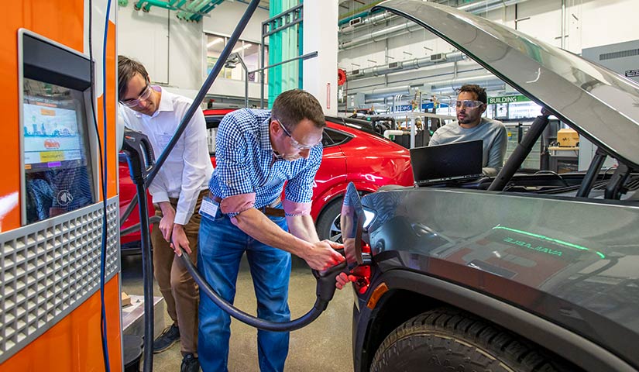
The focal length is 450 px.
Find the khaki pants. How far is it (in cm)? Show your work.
Pixel: (179, 278)
Opposite edges: (173, 199), (183, 353)
Size in pixels = √((183 − 173)² + (353 − 199)²) = 154 px
Real size ≈ 85.2 cm
Distance from the camera = focal length × real size ÷ size in pixels = 450 × 85.2 ÷ 154 = 249.0 cm
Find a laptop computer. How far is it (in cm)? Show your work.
Pixel: (447, 162)
Opposite edges: (413, 167), (482, 156)
Size in pixels = √((482 − 413)² + (167 − 156)²) = 70 px
Real size ≈ 30.6 cm
Distance from the camera = focal length × real size ÷ size in pixels = 450 × 30.6 ÷ 70 = 196.7 cm
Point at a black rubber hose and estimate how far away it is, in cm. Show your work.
Pixel: (268, 325)
Opposite edges: (200, 289), (330, 300)
Size in pixels = √((330 − 200)² + (300 − 289)²) = 130 px
Real size ≈ 55.0 cm
Distance from the camera = focal length × real size ÷ size in pixels = 450 × 55.0 ÷ 130 = 190.4 cm
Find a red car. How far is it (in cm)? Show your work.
Pixel: (331, 176)
Opposite edges: (121, 197), (410, 160)
Size in pixels = √((410 − 121)² + (197 − 160)²) = 291 px
Real size ≈ 262.8 cm
Distance from the camera = focal length × real size ÷ size in pixels = 450 × 262.8 ÷ 291 = 406.4 cm
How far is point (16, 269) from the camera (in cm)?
109.7
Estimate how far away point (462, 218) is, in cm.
138.5
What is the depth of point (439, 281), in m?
1.387
